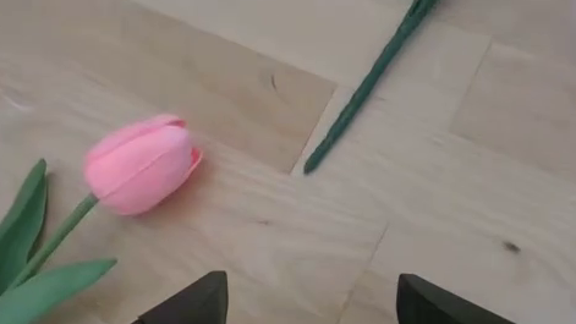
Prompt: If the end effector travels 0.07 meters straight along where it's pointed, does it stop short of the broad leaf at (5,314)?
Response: Nope

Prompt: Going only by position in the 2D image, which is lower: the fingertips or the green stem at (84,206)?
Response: The fingertips

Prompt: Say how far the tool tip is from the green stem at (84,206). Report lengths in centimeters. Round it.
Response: 11 centimeters

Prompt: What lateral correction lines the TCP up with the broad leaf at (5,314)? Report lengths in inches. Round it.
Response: Left 5 inches

